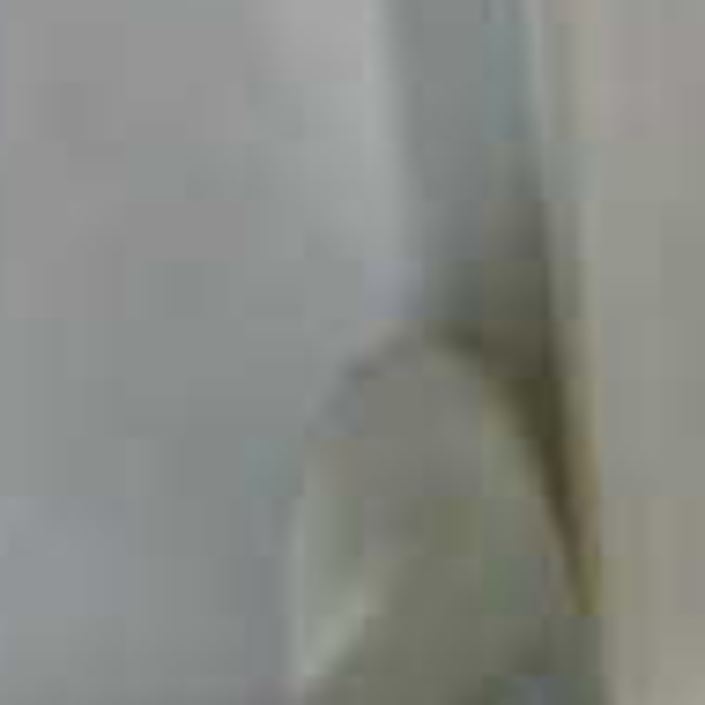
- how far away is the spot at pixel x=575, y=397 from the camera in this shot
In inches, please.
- The camera is 5.1 inches from the spot at pixel x=575, y=397.
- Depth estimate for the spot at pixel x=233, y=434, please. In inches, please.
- Its depth is about 5.7 inches.
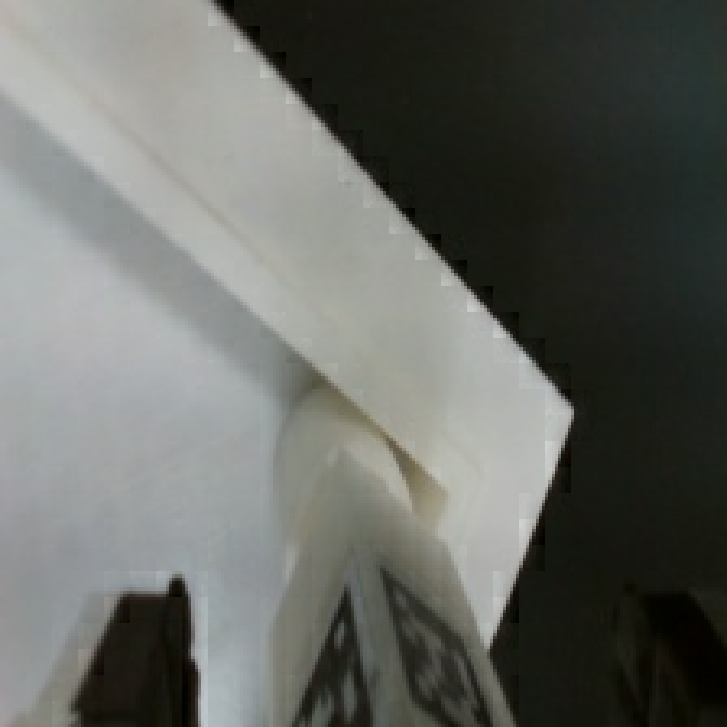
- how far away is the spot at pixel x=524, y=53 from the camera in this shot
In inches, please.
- The camera is 5.8 inches from the spot at pixel x=524, y=53.
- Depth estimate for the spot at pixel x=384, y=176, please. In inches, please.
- Its depth is about 5.6 inches.
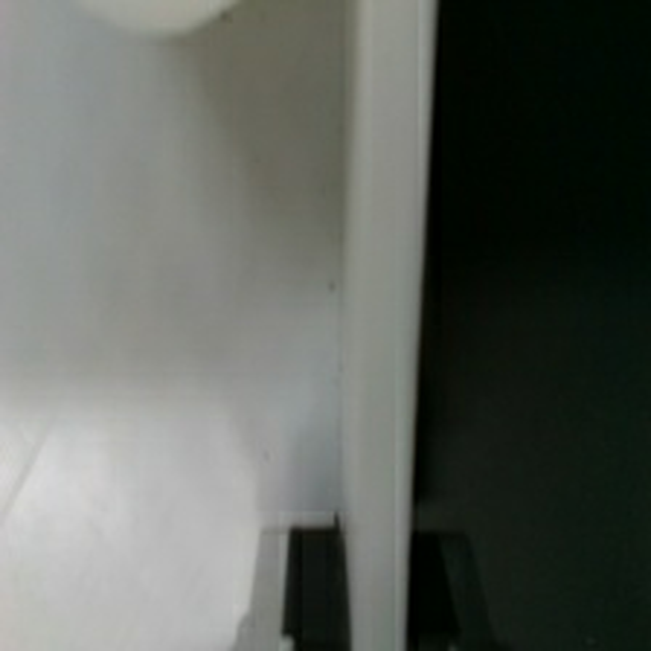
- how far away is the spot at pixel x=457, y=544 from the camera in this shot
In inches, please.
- The camera is 4.0 inches from the spot at pixel x=457, y=544.
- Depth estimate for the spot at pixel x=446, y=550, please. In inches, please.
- Its depth is about 4.0 inches.
